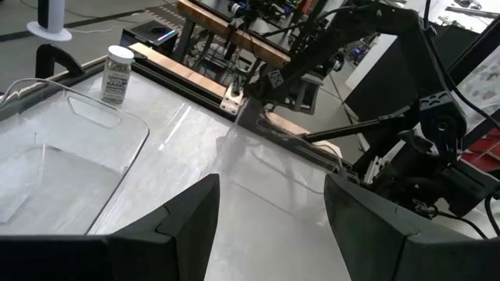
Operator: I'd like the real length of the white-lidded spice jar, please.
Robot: 11.5 cm.
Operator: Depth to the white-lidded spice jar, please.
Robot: 47.7 cm.
